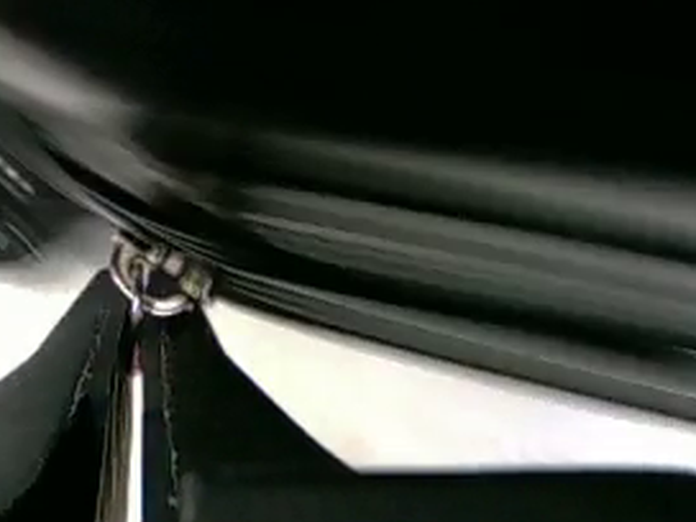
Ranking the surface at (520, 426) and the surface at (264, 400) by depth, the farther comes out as the surface at (520, 426).
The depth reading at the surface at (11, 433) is 84 mm.
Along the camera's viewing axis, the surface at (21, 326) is 253 mm out.
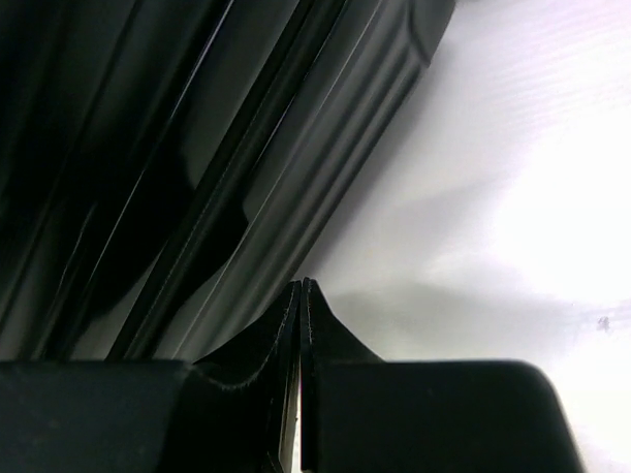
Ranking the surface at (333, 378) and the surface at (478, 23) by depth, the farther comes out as the surface at (478, 23).
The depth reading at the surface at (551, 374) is 172 mm.
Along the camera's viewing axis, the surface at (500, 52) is 189 mm out.
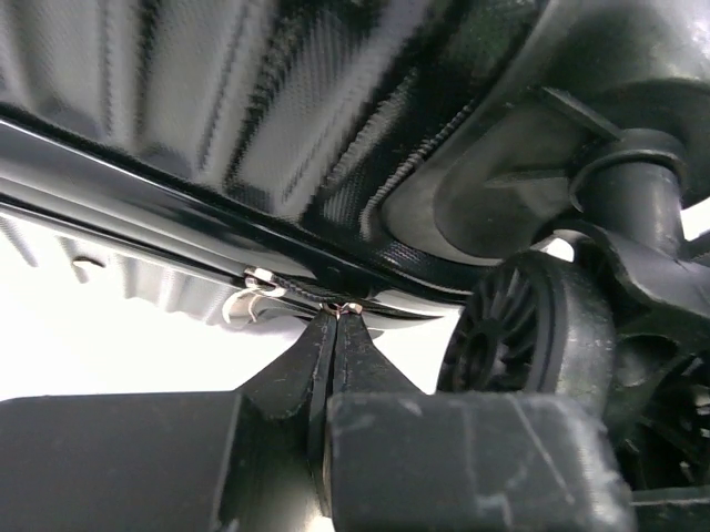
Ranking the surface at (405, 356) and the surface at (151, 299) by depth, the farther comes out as the surface at (405, 356).
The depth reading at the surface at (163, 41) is 79 mm.
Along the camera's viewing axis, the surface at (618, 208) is 96 mm out.
